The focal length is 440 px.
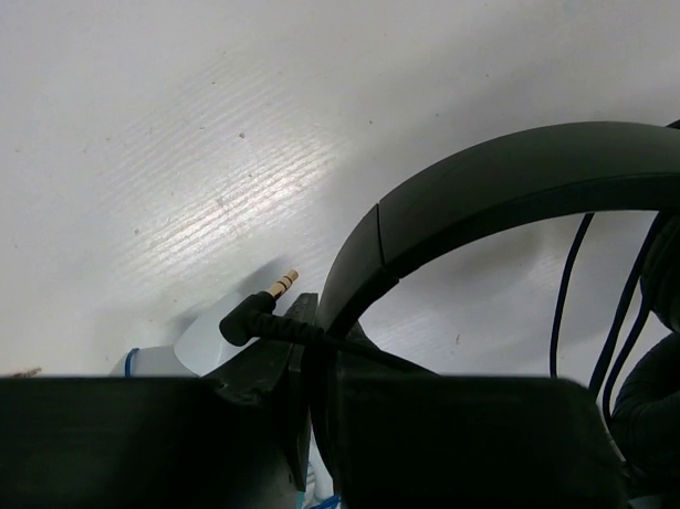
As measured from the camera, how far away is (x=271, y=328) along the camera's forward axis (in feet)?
0.338

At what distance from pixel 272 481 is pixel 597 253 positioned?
0.835ft

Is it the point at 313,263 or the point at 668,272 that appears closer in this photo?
the point at 668,272

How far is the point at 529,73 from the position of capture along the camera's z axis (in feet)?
0.765

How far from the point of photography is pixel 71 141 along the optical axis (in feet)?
0.822

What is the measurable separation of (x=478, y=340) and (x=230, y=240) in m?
0.166

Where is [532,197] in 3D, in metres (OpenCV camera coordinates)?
(0.031, -0.009, 0.070)

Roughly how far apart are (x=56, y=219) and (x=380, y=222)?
25.0cm

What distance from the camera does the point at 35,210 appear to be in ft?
0.858

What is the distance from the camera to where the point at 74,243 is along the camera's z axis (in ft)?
0.872

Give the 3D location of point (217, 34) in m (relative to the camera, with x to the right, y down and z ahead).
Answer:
(-0.066, -0.119, 0.234)

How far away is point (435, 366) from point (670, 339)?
15.1 centimetres

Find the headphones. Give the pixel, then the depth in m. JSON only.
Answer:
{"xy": [519, 188], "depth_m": 0.072}

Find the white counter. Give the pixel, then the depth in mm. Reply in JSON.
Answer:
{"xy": [209, 122], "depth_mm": 245}

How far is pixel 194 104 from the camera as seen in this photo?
0.243 metres

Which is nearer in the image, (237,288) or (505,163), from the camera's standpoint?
(505,163)

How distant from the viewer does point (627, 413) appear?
0.142 meters

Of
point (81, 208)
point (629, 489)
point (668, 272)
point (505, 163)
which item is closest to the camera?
point (505, 163)

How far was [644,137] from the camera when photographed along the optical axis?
0.254 ft
